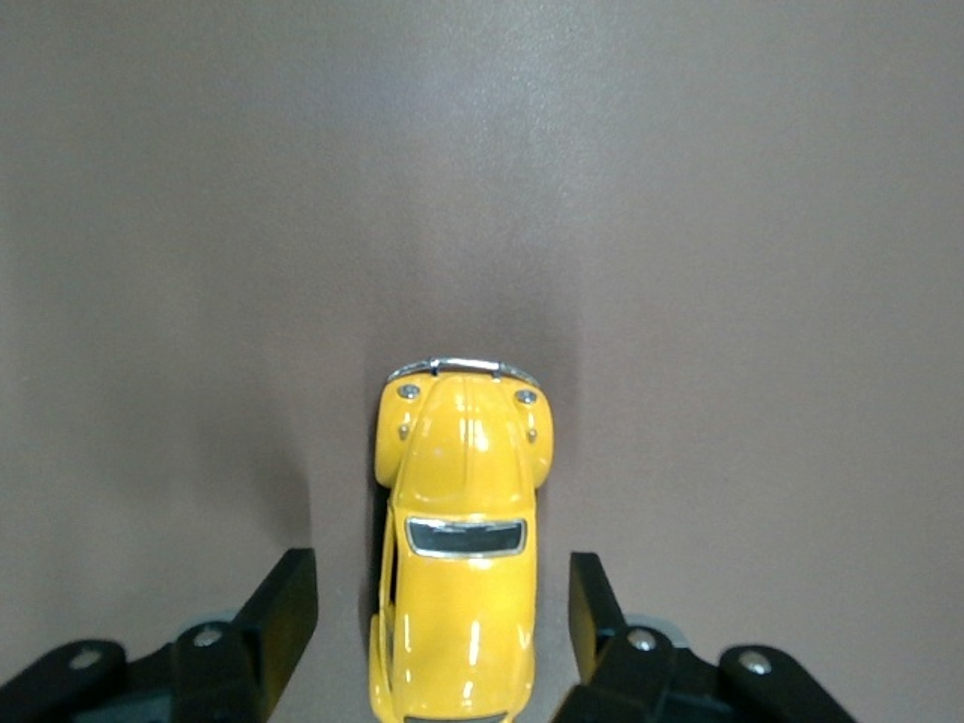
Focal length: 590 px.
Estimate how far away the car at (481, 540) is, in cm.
14.4
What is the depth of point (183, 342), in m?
0.16
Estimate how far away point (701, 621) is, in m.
0.19
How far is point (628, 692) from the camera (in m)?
0.09
